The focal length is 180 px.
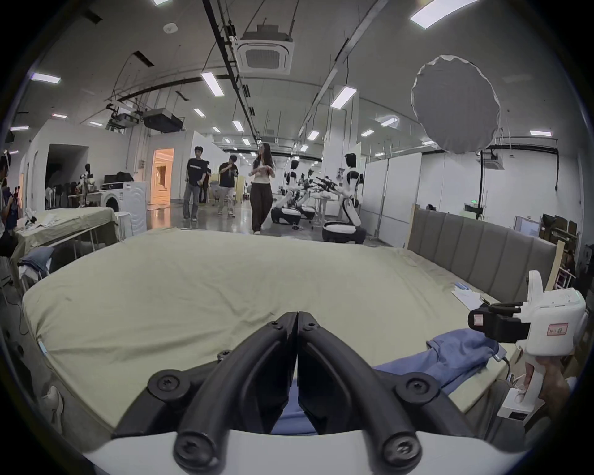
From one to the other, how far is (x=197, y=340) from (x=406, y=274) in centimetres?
87.4

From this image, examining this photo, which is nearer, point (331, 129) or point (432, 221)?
point (432, 221)

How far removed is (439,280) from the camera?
0.68 meters

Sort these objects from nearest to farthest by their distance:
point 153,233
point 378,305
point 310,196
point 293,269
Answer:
point 378,305 → point 293,269 → point 153,233 → point 310,196

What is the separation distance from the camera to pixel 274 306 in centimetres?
44.4

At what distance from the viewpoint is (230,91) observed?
527.8cm

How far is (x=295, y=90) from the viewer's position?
5.38m

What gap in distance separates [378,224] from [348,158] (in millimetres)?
1637

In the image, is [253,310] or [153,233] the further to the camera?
[153,233]

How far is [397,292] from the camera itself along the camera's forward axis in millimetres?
578

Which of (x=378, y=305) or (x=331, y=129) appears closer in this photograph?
(x=378, y=305)

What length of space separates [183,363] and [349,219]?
2.92 meters

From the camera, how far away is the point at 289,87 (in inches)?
208.19

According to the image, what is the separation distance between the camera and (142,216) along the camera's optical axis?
205.3cm

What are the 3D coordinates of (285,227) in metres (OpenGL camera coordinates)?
(-0.261, 0.255, -3.967)

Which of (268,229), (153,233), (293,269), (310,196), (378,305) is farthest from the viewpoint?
(310,196)

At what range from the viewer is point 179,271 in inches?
21.00

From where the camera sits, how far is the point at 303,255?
0.89 metres

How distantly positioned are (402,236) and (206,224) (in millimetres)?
3994

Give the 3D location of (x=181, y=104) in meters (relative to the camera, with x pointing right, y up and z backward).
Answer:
(-5.556, 6.428, -5.571)

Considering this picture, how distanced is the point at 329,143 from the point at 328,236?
459.7cm

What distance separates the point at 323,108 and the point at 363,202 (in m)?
4.75

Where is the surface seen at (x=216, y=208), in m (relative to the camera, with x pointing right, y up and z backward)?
(-2.891, 1.057, -5.820)
